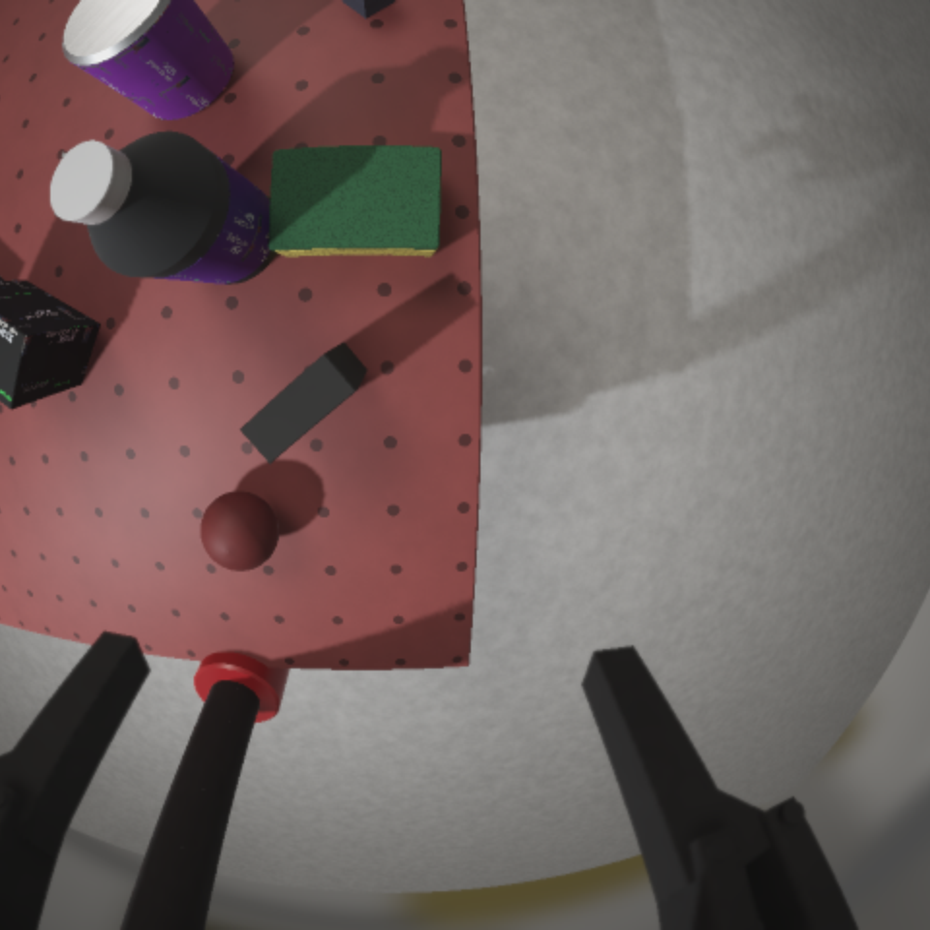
would 3 inches of forward travel leave the gripper short of the ball at <239, 531>
Answer: yes
Work out how far the gripper fingertips are from the sponge at <355, 200>.
Answer: ~9 inches
What planar nudge makes the fingers point straight at the can at <155, 59>?
Answer: left by 5 inches; up by 9 inches
Shift needed to aim at the box at <16, 340>, excluding any forward motion?
Answer: left by 9 inches; up by 3 inches
Give me the fingertip distance to the bottle at <165, 210>.
Answer: ~7 inches
What lateral correction lines the TCP up with point <210, 636>?
Answer: left by 7 inches
quick check: the box at <305, 402> left or right of the tool tip
Answer: left
